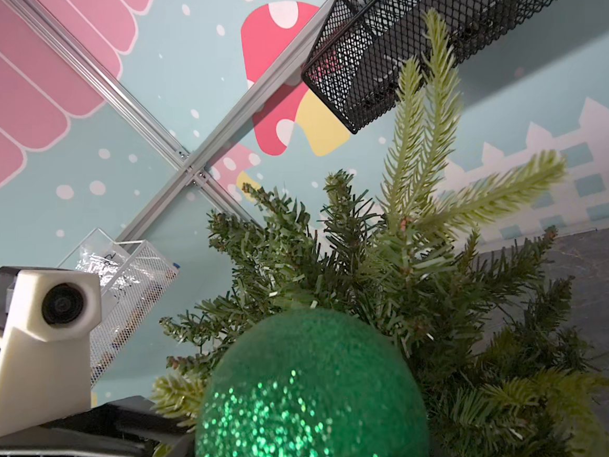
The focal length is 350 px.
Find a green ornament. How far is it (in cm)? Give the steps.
Position in the image: (311, 450)
Edge pixels: (197, 437), (428, 455)
Size in the image = √((428 − 197)² + (455 − 437)²) = 232 px
Actual size ≈ 5.1 cm
Distance from the camera = focal length × actual size ÷ size in the image = 350 × 5.1 ÷ 232 = 7.7 cm
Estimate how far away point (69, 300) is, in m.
0.179
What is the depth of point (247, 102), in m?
0.610
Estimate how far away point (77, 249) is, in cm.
66.8
